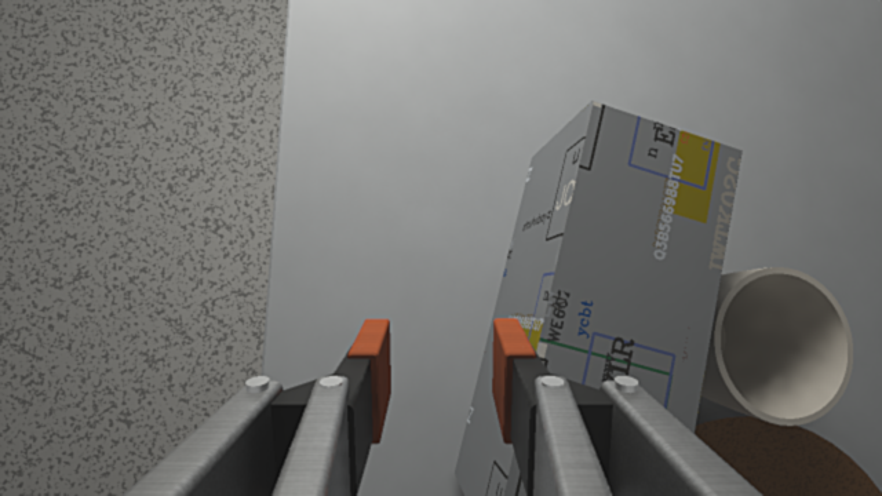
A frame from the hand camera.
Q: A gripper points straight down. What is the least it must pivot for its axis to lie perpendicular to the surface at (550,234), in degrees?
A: Around 90 deg
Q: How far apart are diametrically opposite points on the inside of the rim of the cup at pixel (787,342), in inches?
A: Around 3.3 inches
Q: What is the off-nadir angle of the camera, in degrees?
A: Around 10 deg
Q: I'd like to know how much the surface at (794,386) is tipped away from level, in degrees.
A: Around 86 deg
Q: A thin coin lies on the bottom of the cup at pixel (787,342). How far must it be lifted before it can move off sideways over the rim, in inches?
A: Around 3.4 inches
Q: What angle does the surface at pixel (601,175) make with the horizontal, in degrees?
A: Around 0 deg
